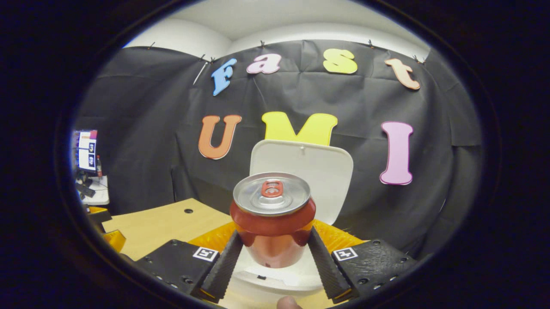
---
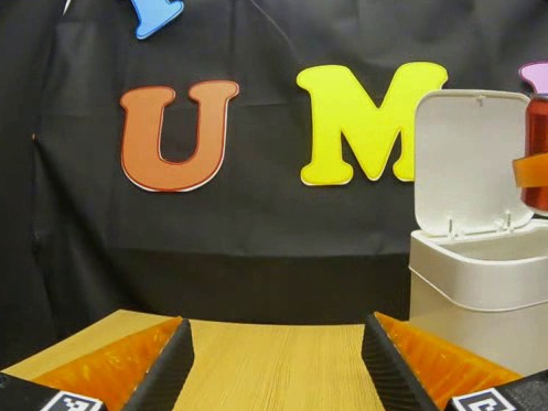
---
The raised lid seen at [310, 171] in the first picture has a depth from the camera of 245 mm.
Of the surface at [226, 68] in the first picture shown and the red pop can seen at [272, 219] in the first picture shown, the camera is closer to the red pop can seen at [272, 219] in the first picture shown.
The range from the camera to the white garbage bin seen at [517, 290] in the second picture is 205 mm.
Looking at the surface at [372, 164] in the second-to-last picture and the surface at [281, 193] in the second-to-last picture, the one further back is the surface at [372, 164] in the second-to-last picture.
